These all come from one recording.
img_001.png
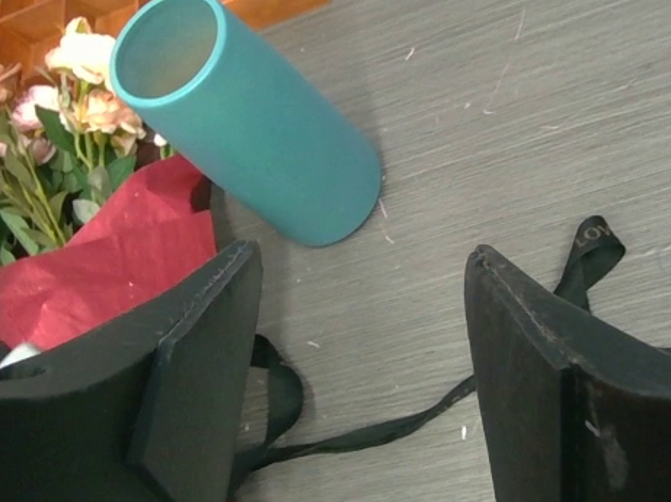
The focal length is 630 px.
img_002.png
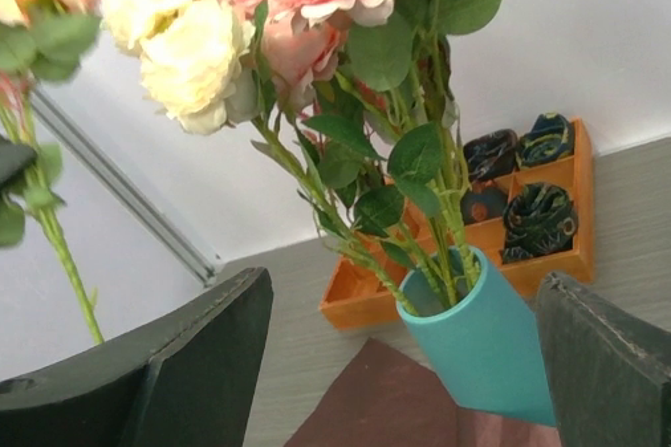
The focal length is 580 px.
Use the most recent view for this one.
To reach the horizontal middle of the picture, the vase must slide left.
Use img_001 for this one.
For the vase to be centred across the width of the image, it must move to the right.
